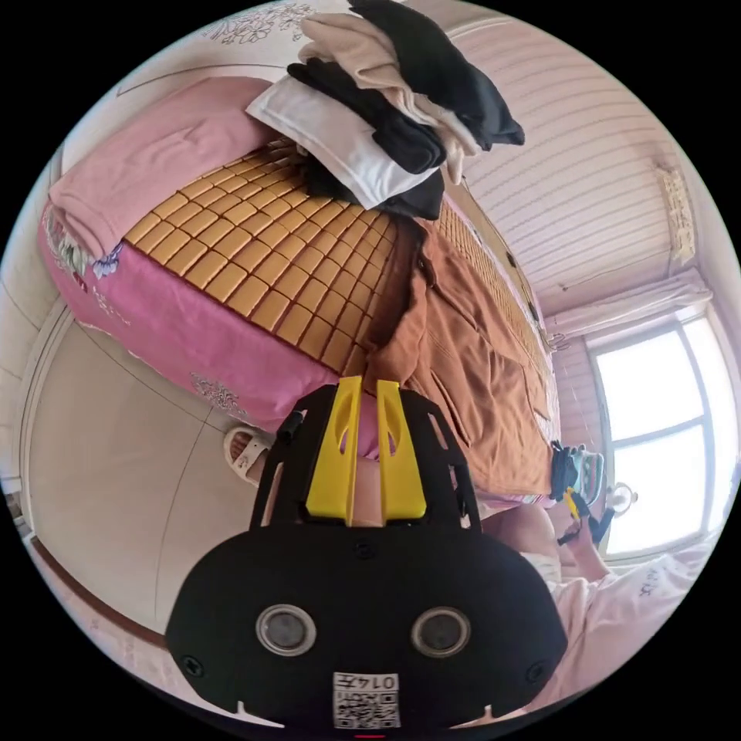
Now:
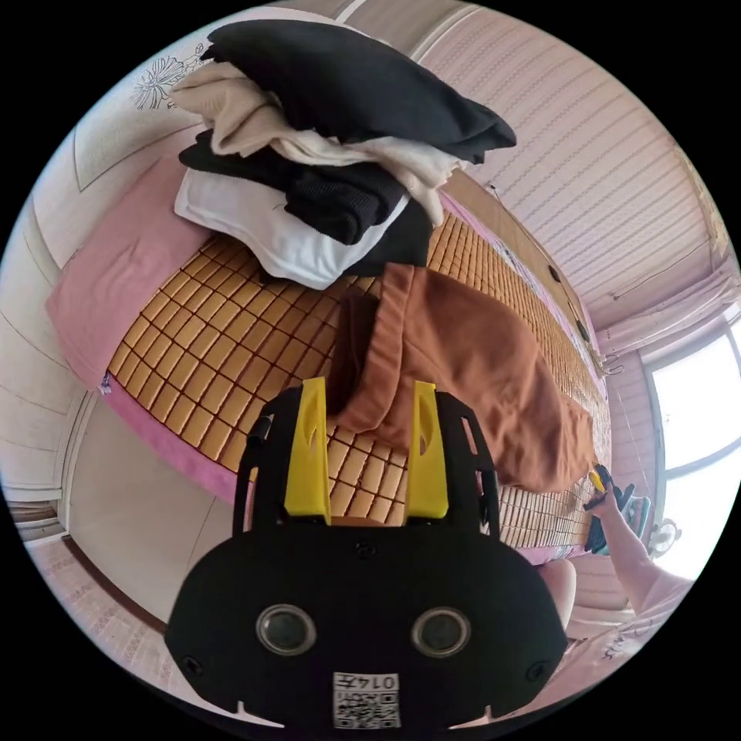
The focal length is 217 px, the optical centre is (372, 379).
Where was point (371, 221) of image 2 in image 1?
[433, 162]
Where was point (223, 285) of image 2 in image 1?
[272, 187]
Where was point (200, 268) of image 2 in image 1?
[244, 170]
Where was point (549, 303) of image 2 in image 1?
[508, 282]
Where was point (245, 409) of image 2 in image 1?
[303, 285]
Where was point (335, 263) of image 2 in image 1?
[387, 188]
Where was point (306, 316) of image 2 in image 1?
[347, 228]
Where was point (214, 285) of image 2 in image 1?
[263, 185]
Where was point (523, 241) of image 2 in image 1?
[487, 227]
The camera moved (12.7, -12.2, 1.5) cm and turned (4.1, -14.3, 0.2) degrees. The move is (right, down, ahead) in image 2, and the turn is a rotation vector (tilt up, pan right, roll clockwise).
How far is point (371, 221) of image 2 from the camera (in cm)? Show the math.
In image 1: (433, 162)
Lens distortion: too large to triangulate
Depth ≈ 17.3 cm
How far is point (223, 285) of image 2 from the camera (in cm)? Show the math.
In image 1: (272, 187)
Lens distortion: too large to triangulate
Depth ≈ 24.8 cm
